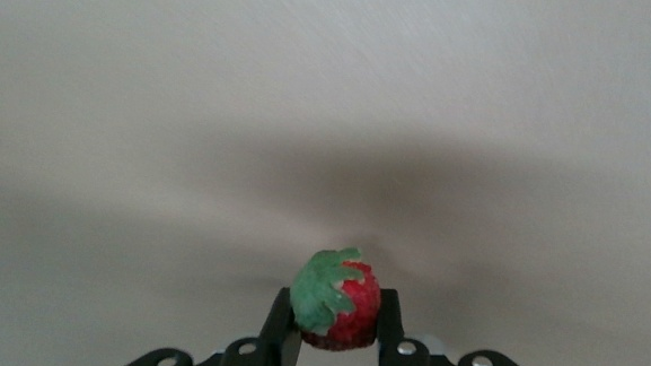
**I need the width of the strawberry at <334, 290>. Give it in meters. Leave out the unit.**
0.029

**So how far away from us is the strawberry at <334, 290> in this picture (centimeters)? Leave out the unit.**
13.8

